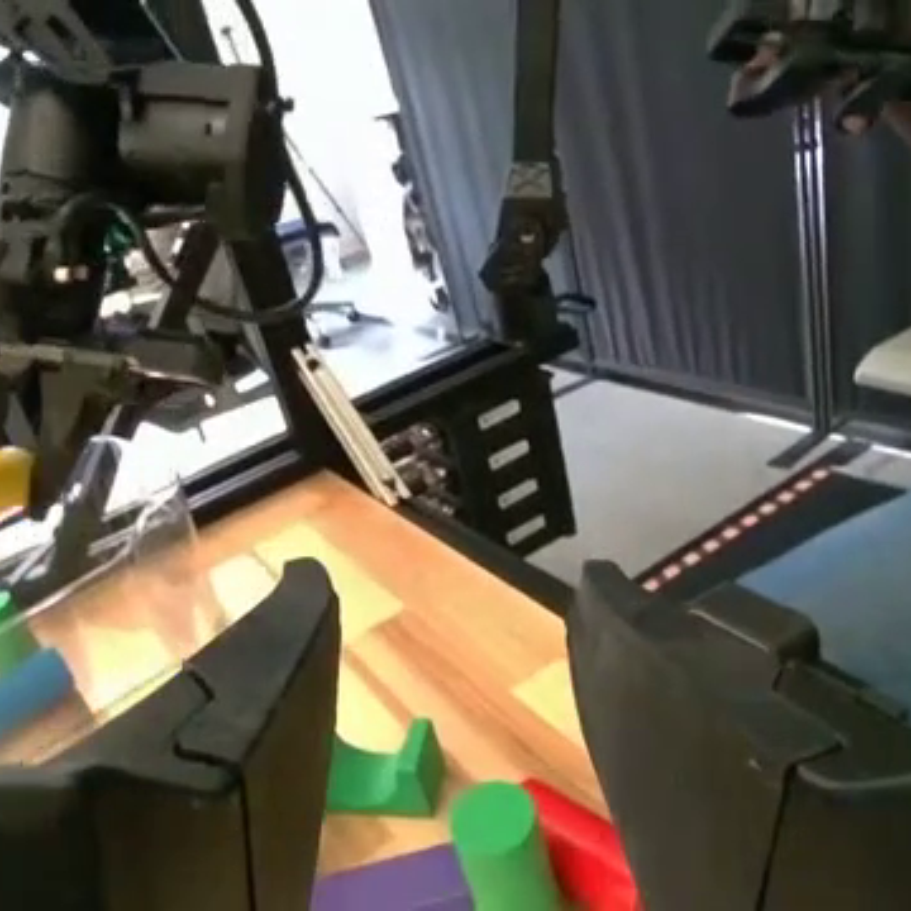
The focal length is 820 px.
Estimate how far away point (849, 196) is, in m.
1.771
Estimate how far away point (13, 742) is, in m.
0.458
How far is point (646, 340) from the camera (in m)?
2.534
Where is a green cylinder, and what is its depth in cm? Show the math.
Position in the image: (499, 843)
Endpoints: (461, 863), (541, 840)
Apparent size = √((541 − 461)² + (863 − 840)²) = 83 px
Physical size ≈ 2.6 cm
Depth = focal length × physical size / apparent size = 820 × 2.6 / 83 = 25.7 cm
